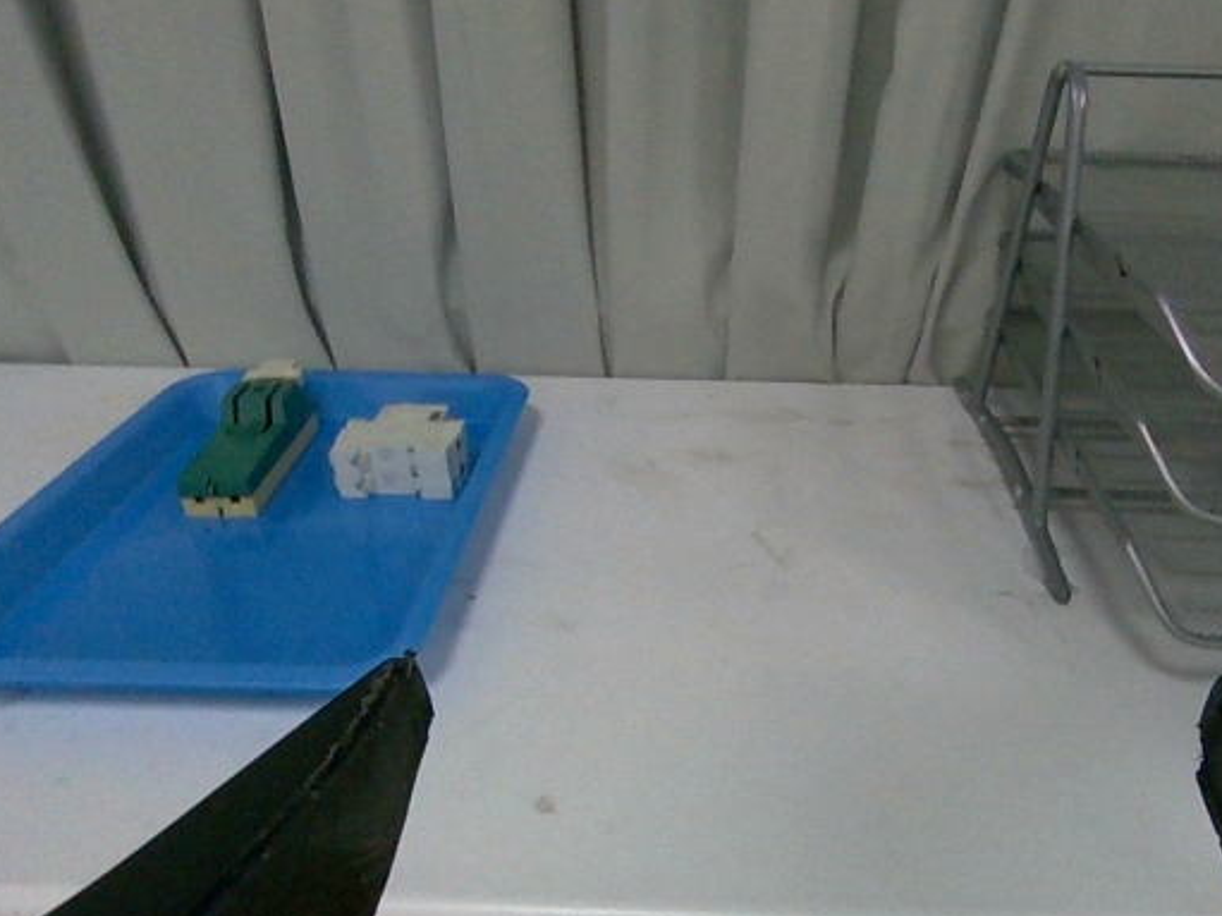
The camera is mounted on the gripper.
| the white blocky component at (405, 458) physical width | 8.3 cm |
| the green-topped block at (245, 441) range from camera | 61.0 cm |
| shallower of the white table at (761, 670) and the white blocky component at (405, 458) | The white table |
| true distance the white table at (761, 670) to the green-topped block at (245, 441) | 36.9 cm |
